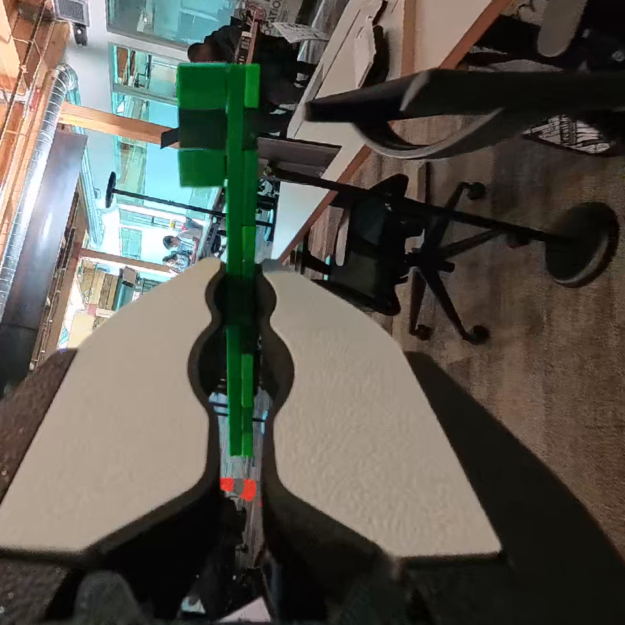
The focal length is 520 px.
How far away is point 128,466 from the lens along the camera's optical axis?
7.1 centimetres

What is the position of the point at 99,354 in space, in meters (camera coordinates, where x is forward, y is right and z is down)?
(0.090, -0.039, 0.008)

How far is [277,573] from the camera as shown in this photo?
9.698 ft

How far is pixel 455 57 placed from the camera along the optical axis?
1113 millimetres

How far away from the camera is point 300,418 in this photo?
8.2 cm

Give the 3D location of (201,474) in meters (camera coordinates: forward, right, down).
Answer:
(0.072, -0.016, 0.023)

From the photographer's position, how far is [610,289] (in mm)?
1492

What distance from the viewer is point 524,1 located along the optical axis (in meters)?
2.032

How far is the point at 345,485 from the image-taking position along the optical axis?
0.240 feet

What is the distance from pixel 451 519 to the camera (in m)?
0.071

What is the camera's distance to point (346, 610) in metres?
0.059
